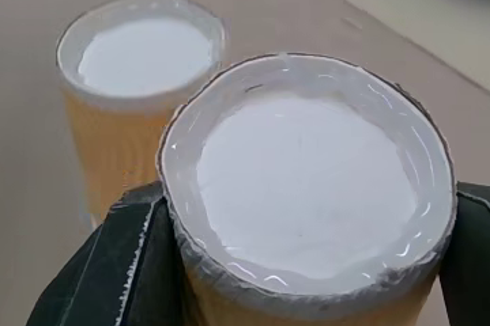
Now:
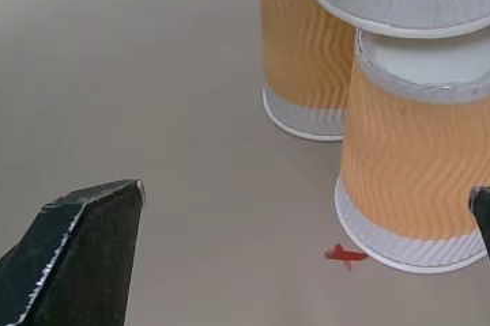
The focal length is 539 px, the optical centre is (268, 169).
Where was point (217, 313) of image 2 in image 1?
out of view
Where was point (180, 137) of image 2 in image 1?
out of view
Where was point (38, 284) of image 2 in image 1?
on the gripper
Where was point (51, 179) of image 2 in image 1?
out of view
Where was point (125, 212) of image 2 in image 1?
on the gripper
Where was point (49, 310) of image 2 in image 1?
on the gripper
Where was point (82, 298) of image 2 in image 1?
on the gripper
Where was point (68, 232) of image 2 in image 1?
on the gripper
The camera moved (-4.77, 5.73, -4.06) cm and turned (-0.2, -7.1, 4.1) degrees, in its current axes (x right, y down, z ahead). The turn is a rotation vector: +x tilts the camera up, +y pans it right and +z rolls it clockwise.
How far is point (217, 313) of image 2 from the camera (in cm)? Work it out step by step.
Same point in image 1: out of view, so can't triangulate
Depth by eye ≈ 20.9 cm
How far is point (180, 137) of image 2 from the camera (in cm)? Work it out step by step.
Same point in image 1: out of view, so can't triangulate
Depth by eye ≈ 27.3 cm
